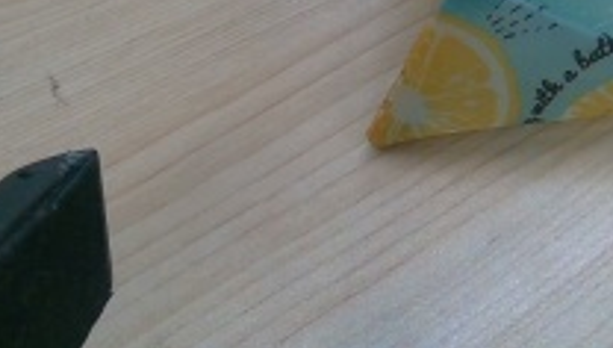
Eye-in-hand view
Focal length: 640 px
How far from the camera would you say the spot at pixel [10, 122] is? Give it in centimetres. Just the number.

20.7

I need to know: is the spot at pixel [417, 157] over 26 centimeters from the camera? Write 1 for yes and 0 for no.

0

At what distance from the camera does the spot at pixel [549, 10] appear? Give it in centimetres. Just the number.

15.2

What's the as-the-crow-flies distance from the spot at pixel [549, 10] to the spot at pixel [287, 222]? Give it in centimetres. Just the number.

8.5

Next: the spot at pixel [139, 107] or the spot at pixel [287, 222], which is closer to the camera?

spot at pixel [287, 222]

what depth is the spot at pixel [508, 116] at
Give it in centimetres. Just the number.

16.8

